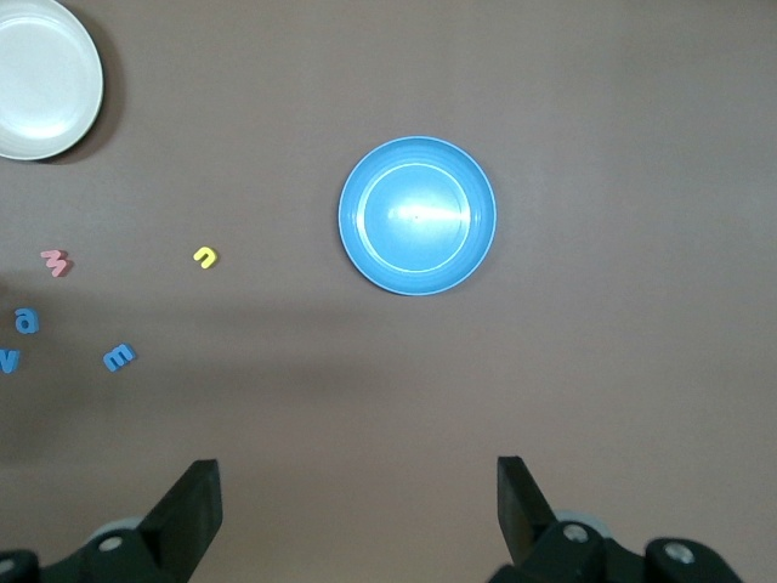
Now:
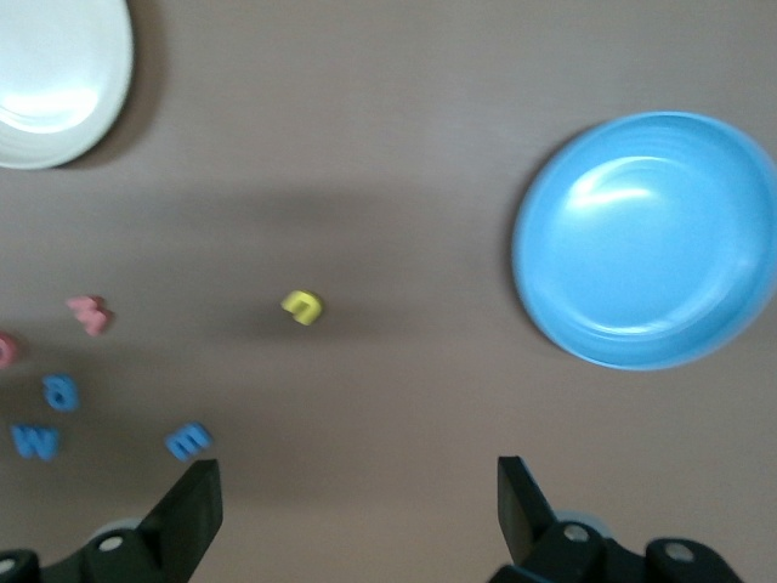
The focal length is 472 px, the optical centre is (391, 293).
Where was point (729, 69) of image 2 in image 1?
[458, 115]
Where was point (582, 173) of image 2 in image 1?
[377, 171]
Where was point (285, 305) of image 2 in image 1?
[194, 257]
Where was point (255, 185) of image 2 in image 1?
[176, 176]
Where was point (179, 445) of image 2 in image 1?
[112, 360]
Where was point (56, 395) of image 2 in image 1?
[23, 321]
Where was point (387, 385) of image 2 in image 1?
[262, 312]
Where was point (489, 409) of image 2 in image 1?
[331, 329]
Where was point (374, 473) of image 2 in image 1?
[253, 378]
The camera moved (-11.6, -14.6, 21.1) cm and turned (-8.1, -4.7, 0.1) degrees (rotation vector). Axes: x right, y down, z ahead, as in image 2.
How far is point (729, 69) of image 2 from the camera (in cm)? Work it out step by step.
Same point in image 1: (458, 115)
Lens distortion: small
Corrected for the turn = (458, 115) rotated by (8.1, 4.7, -0.1) degrees = (504, 30)
Parallax in x = 504 - 729 = -225 px
Pixels from centre = 504 - 391 = 113 px
Depth = (focal length × move right - pixels from centre × move ahead) / parallax = (472 × (-11.6) - 113 × 21.1) / (-225) = (-5475.2 - 2384.3) / (-225) = -7859.5 / (-225) = 34.9 cm
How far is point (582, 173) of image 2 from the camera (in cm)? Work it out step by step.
Same point in image 1: (377, 171)
Lens distortion: small
Corrected for the turn = (377, 171) rotated by (8.1, 4.7, -0.1) degrees = (416, 96)
Parallax in x = 416 - 582 = -166 px
Pixels from centre = 416 - 391 = 25 px
Depth = (focal length × move right - pixels from centre × move ahead) / parallax = (472 × (-11.6) - 25 × 21.1) / (-166) = (-5475.2 - 527.5) / (-166) = -6002.7 / (-166) = 36.2 cm
